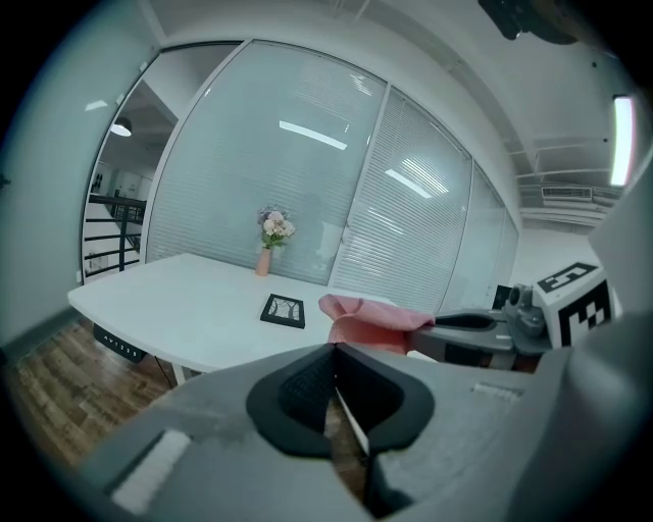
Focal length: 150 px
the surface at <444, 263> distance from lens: 1075 mm
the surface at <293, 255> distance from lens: 779 mm
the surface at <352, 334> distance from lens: 123 mm
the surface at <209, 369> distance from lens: 166 mm
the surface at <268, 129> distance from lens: 618 mm
